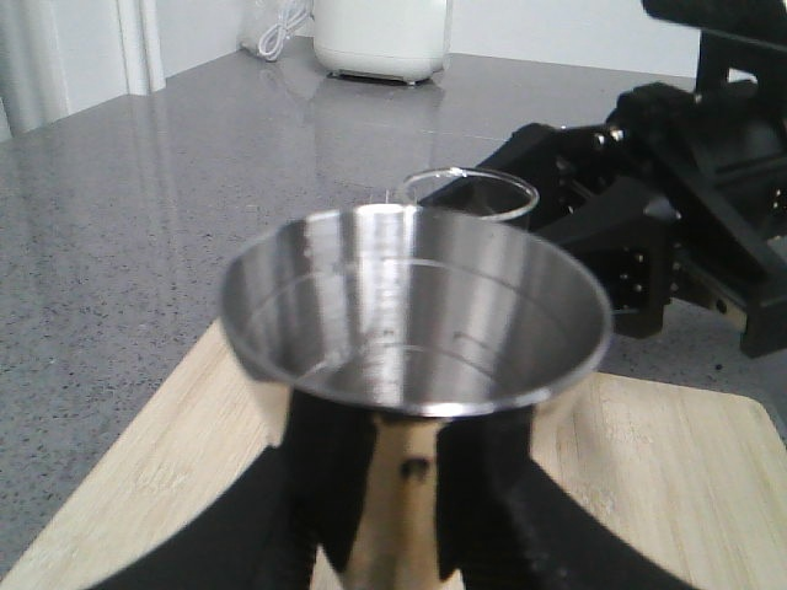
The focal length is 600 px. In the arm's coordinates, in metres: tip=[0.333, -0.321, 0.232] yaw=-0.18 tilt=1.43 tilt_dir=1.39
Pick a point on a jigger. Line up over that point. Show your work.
Jigger: pixel (416, 328)
Going straight down, the gripper lands at: (392, 442)
Error right in the picture: about 0.003 m
Error up in the picture: about -0.005 m, ignoring height (the point only appears above the landing spot because of the viewpoint)
Picture right, in the arm's axes = (cos(yaw), sin(yaw)) = (cos(-0.18), sin(-0.18)) = (0.984, -0.179)
Picture up, in the arm's axes = (-sin(yaw), cos(yaw)) = (0.179, 0.984)
Move = error right * picture right + error up * picture up = 0.003 * (0.984, -0.179) + (-0.005) * (0.179, 0.984) = (0.002, -0.005) m
Goal = tip + move = (0.333, -0.321) + (0.002, -0.005) = (0.335, -0.326) m
Length of the move = sqrt(0.002^2 + (-0.005)^2) = 0.005 m
Lined up to begin with (within 0.02 m)? 0.005 < 0.02, so yes
